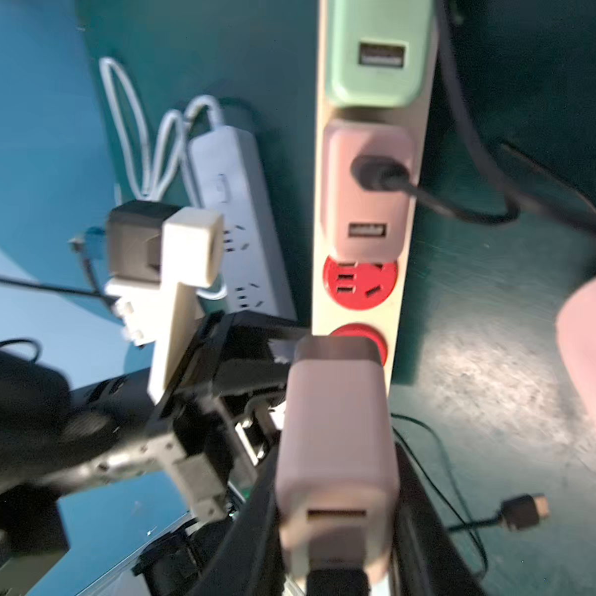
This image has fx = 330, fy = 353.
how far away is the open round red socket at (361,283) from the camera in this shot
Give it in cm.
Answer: 15.3 cm
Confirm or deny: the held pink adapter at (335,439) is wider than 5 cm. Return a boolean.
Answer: False
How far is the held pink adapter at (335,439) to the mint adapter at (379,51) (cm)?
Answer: 10.5 cm
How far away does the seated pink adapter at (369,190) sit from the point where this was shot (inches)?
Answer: 4.7 in
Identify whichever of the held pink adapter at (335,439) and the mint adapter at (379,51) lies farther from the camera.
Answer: The mint adapter
